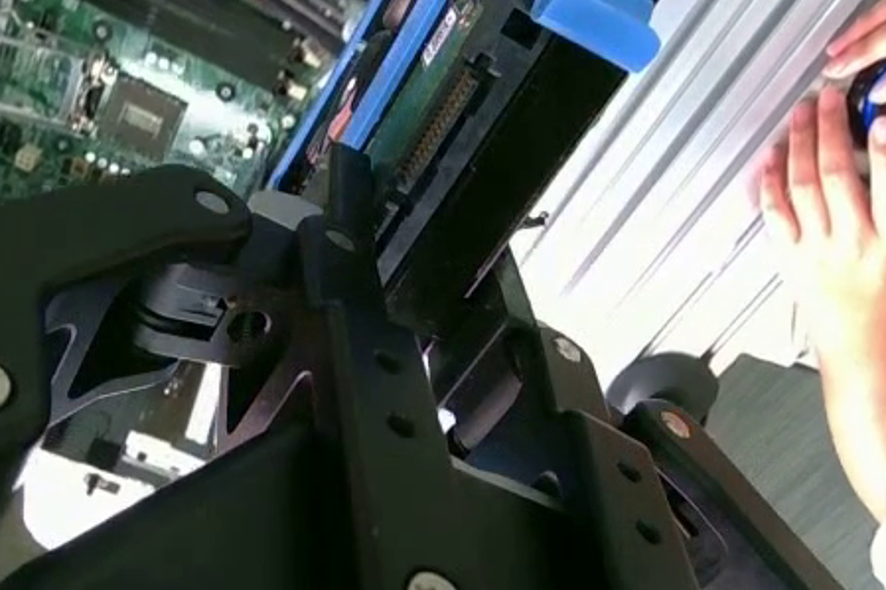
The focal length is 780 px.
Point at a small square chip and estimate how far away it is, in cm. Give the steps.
Location: (143, 117)
Opposite edges: (107, 102), (175, 133)
Span in pixels = sqrt((175 - 107)**2 + (133 - 102)**2) = 75 px
Actual span ~ 4.2 cm
Depth = focal length * actual span / span in pixels = 780 * 4.2 / 75 = 43.7 cm
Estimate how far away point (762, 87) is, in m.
0.454
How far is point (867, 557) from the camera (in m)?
1.868
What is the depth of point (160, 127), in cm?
45.8
